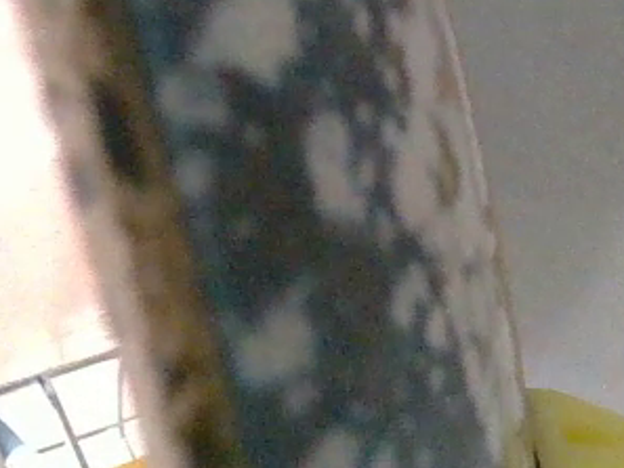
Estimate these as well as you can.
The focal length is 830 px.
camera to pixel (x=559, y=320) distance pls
Its depth is about 0.148 metres.
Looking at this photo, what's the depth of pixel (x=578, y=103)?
Looks like 0.118 metres.
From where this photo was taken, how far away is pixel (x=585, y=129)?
Approximately 0.119 metres.
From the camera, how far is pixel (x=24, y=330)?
Somewhere near 0.539 metres.
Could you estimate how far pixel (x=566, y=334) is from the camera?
Estimated at 0.148 metres.
